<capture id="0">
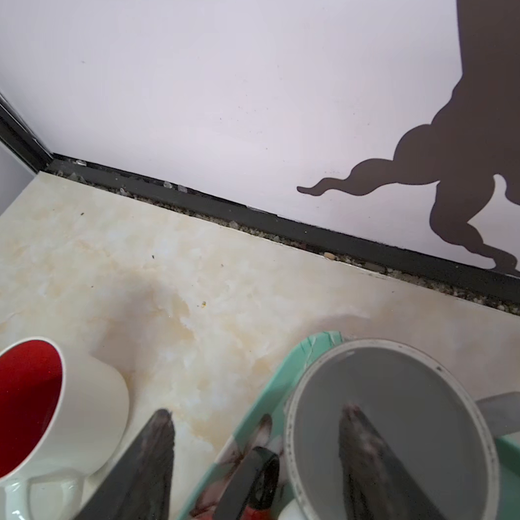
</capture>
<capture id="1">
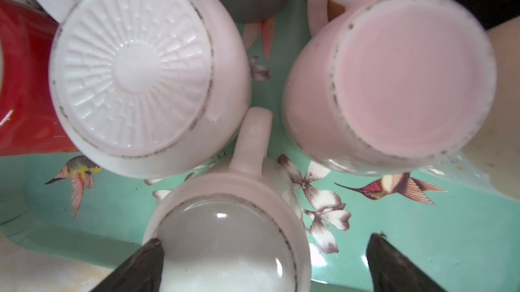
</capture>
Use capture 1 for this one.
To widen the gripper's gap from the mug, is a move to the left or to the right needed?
Right.

